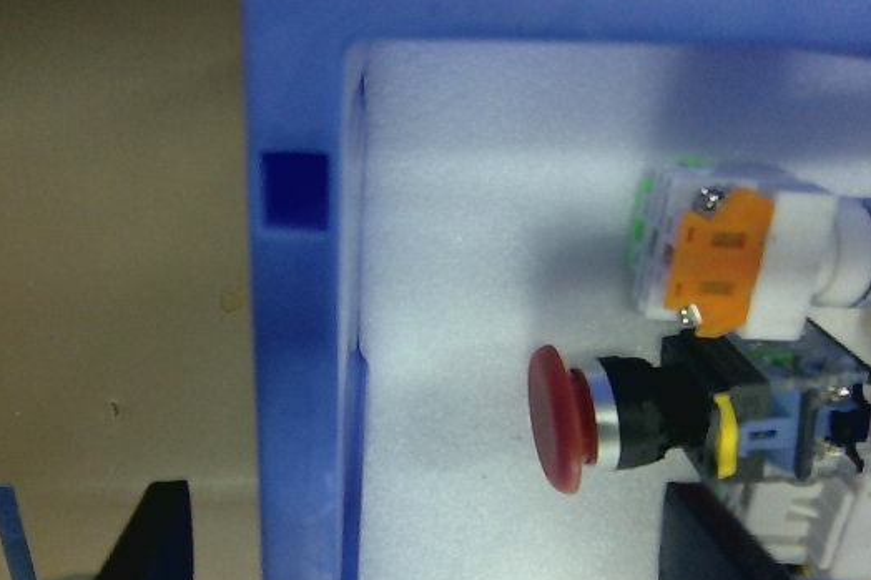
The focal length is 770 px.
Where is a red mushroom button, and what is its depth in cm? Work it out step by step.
Location: (565, 421)
Endpoints: (542, 346), (578, 487)
Size in the image = sqrt((578 - 542)^2 + (487 - 346)^2) = 146 px
Real size: about 3.6 cm
Distance = focal length * real size / size in the image = 770 * 3.6 / 146 = 19.0 cm
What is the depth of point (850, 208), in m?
0.18
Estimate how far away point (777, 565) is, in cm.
11.1
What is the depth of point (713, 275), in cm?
17.7
